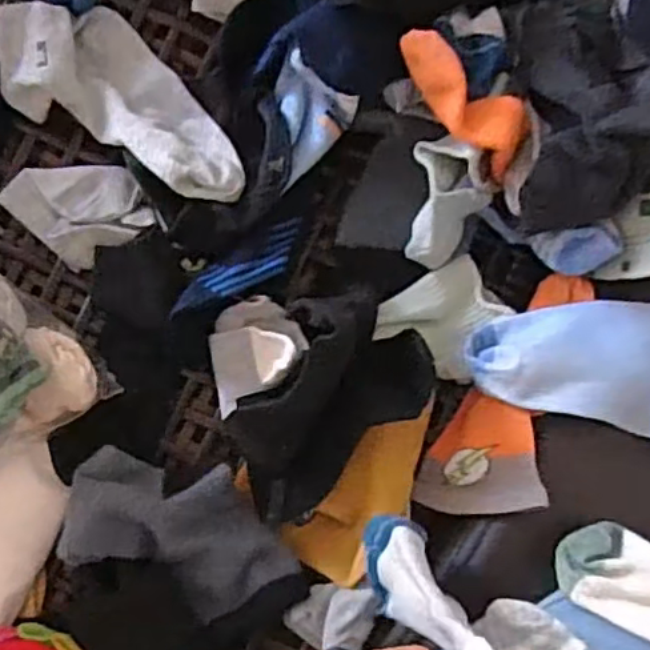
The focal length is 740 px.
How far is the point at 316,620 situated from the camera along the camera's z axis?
1.530 ft

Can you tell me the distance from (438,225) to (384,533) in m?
0.191

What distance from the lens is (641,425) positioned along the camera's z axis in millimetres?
472

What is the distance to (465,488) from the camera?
0.476 meters

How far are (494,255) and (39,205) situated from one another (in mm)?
315

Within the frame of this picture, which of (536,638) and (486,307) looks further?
(486,307)

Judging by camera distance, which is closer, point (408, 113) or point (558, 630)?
point (558, 630)

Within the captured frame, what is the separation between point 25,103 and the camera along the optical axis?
1.640ft

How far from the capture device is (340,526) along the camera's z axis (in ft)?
1.589

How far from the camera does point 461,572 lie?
0.469 metres

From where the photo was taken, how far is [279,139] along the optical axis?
505mm

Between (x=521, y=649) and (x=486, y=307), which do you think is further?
(x=486, y=307)

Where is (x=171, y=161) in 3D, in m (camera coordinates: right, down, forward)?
(-0.100, -0.102, 0.477)

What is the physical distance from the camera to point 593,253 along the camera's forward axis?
468mm

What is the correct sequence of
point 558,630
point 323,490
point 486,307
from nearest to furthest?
point 558,630 → point 323,490 → point 486,307

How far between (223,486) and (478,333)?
18.9 centimetres

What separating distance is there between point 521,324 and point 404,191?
11.7 cm

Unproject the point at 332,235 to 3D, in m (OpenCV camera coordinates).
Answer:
(0.000, -0.060, 0.538)

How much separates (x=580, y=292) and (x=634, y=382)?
6.3 cm

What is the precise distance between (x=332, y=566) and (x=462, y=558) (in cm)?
8.0

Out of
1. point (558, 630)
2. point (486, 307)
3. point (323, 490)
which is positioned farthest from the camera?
point (486, 307)

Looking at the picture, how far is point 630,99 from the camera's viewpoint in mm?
436

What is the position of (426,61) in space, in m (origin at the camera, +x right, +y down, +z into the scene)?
(0.051, -0.144, 0.459)
